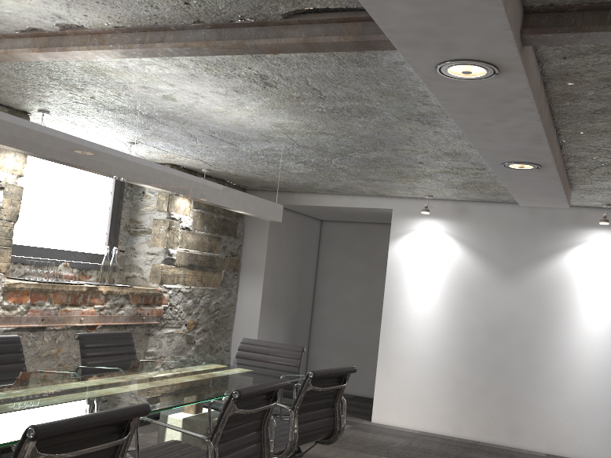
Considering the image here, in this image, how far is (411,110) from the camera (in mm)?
3428

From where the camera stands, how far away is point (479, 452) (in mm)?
5670

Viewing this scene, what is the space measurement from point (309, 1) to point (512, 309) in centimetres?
449

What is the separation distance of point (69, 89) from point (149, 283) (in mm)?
2549

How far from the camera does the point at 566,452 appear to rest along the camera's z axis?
5.79m

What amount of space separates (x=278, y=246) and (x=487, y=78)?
514 cm

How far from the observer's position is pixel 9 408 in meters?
2.46

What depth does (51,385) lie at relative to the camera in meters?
2.99

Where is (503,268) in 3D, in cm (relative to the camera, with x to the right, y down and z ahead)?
(178, 35, 617)

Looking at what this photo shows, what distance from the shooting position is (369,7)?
1.90 metres

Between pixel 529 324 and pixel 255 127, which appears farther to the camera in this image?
pixel 529 324

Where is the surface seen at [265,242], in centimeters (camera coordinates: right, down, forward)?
(-41, 14, 715)

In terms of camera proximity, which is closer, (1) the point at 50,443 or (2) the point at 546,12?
(1) the point at 50,443

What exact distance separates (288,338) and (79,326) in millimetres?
3097

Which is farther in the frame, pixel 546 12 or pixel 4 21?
pixel 4 21

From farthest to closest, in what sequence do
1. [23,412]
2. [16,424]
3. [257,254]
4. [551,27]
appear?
1. [257,254]
2. [23,412]
3. [16,424]
4. [551,27]

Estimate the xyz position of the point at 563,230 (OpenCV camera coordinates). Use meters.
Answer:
(2.25, 0.01, 6.01)

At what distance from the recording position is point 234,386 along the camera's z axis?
135 inches

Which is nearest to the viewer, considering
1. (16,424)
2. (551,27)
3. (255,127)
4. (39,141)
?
(551,27)

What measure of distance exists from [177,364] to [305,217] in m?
4.10

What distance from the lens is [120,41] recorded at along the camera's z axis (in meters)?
2.74

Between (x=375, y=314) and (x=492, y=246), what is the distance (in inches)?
85.0

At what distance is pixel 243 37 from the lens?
8.27 ft
